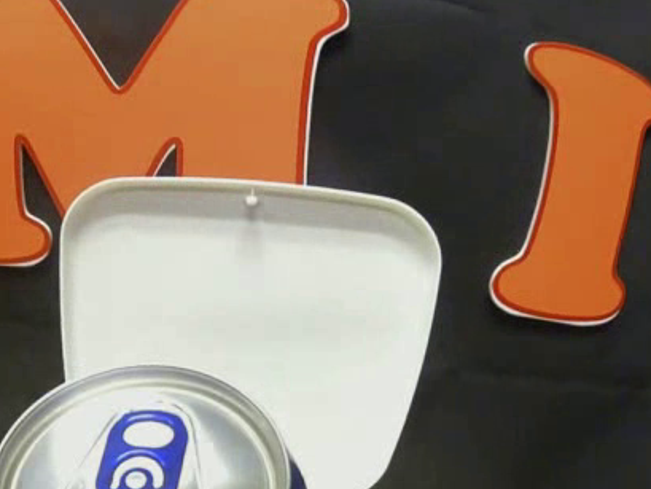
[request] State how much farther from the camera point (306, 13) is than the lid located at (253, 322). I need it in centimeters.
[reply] ~11.6 cm
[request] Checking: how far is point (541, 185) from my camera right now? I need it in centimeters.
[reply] ~40.9 cm
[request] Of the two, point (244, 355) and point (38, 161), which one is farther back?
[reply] point (38, 161)
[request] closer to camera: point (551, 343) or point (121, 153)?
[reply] point (121, 153)
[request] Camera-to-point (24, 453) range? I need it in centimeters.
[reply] ~8.2 cm
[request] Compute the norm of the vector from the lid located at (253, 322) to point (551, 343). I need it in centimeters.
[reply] ~33.3 cm
